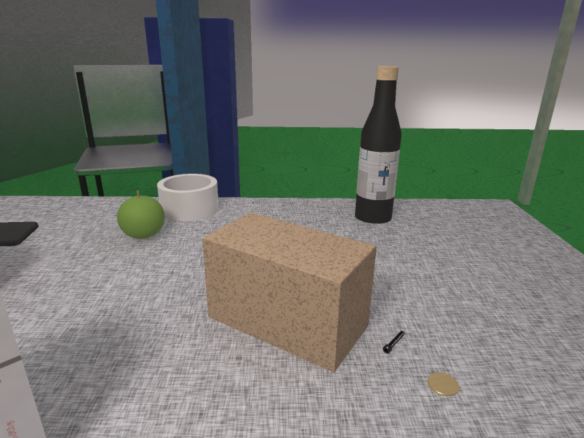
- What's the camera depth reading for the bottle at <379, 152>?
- 62 centimeters
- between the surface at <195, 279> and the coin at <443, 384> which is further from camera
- the surface at <195, 279>
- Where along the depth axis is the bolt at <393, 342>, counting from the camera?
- 40 centimeters
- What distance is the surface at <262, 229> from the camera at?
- 42 centimeters
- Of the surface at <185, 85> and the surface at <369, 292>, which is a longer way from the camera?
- the surface at <185, 85>
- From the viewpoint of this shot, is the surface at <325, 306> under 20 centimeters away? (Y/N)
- N
